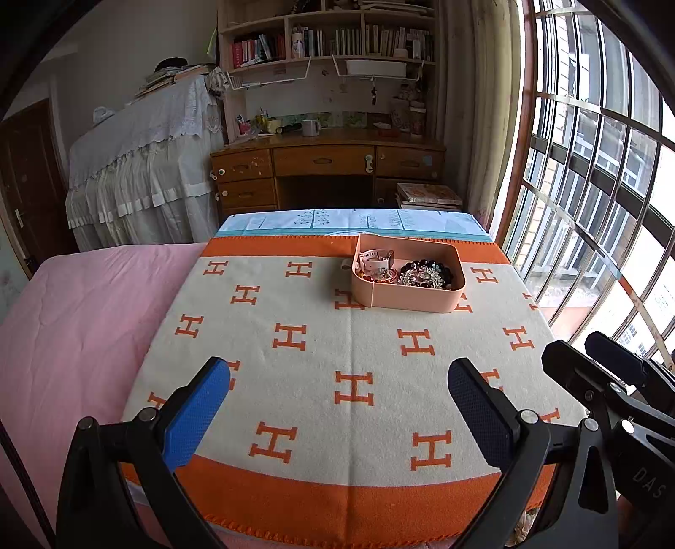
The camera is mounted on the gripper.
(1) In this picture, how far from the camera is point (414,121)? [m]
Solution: Close to 1.138 m.
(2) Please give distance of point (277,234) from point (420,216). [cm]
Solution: Roughly 35.1 cm.
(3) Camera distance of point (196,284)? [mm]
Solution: 442 mm, roughly.
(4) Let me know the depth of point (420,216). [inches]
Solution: About 24.1 in from the camera.
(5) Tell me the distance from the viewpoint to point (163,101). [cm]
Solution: Close to 96.3 cm.
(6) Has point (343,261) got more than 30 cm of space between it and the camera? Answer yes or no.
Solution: Yes.
